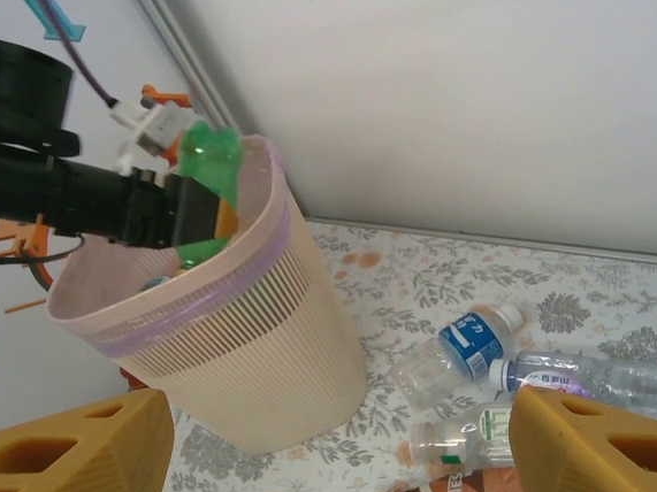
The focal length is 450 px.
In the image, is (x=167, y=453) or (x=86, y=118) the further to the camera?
(x=86, y=118)

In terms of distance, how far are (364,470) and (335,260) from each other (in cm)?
37.6

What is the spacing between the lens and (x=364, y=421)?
0.542 m

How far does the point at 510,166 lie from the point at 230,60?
0.519m

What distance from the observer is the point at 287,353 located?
447mm

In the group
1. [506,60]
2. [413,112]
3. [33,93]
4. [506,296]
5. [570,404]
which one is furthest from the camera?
[413,112]

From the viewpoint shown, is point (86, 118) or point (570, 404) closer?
point (570, 404)

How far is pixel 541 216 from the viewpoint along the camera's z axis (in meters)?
0.649

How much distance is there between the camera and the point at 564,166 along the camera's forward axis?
0.576m

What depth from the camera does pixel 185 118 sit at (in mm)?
408

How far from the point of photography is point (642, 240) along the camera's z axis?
580 mm

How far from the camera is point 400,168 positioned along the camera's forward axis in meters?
0.750

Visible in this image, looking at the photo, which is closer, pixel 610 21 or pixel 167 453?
pixel 167 453

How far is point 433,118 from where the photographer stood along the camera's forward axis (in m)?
0.646

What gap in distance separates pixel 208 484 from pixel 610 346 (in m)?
0.502

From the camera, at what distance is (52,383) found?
703mm

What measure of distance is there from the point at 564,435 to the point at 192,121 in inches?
15.93

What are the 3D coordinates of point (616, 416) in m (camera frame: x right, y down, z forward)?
(0.049, 0.029, 0.075)

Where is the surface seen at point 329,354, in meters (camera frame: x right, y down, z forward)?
(0.001, 0.116, 0.485)

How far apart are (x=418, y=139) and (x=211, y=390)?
463 mm

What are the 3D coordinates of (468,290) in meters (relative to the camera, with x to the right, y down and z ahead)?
(0.194, 0.061, 0.623)

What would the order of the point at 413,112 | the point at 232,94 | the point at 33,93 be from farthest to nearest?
1. the point at 232,94
2. the point at 413,112
3. the point at 33,93

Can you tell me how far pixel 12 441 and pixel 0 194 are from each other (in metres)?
0.302
